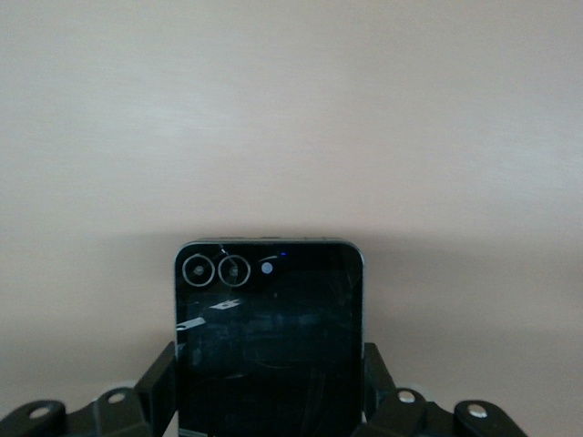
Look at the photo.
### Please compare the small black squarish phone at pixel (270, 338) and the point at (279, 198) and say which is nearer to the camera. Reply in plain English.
Of the small black squarish phone at pixel (270, 338) and the point at (279, 198), the shallower in depth is the small black squarish phone at pixel (270, 338).

